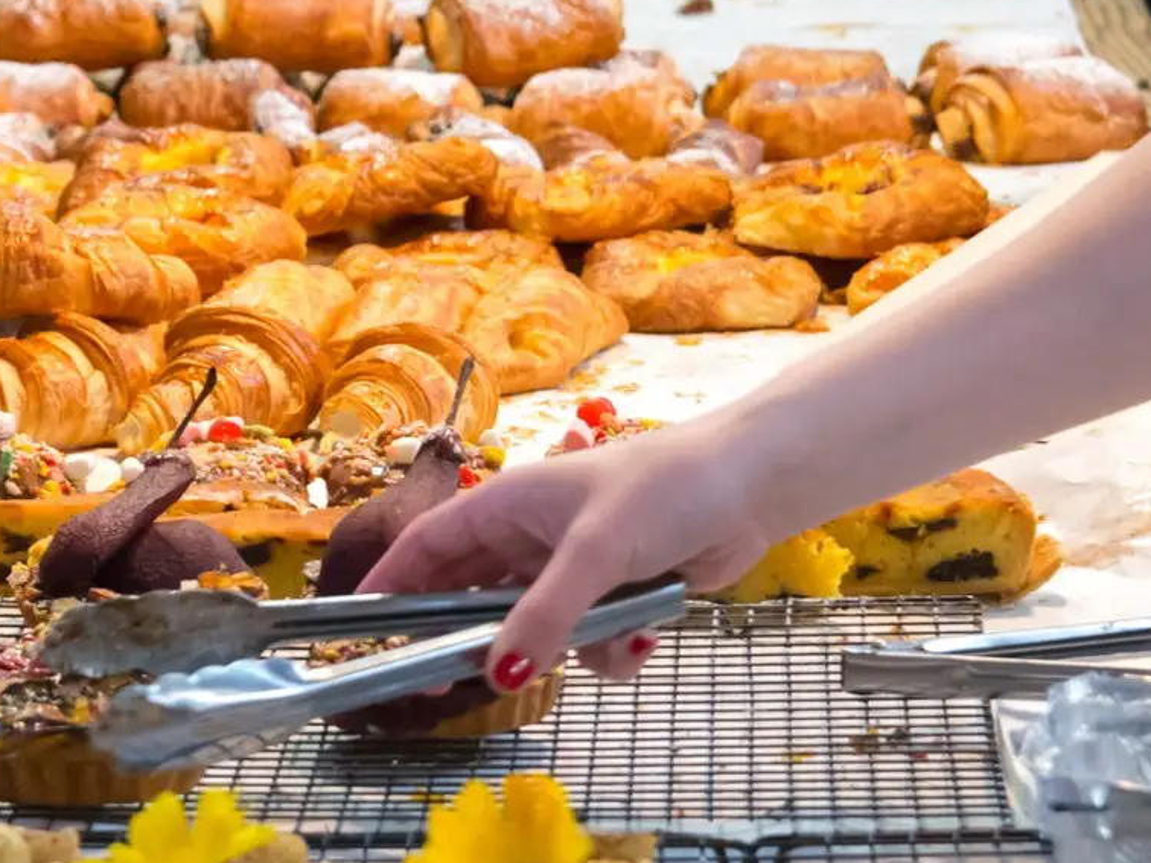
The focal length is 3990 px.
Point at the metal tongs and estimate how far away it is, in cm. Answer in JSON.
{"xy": [280, 685], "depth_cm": 111.4}
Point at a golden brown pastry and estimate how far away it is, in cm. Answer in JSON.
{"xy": [859, 203], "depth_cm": 185.2}
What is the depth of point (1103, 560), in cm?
149.1
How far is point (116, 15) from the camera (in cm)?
226.3
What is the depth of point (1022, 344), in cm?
113.4
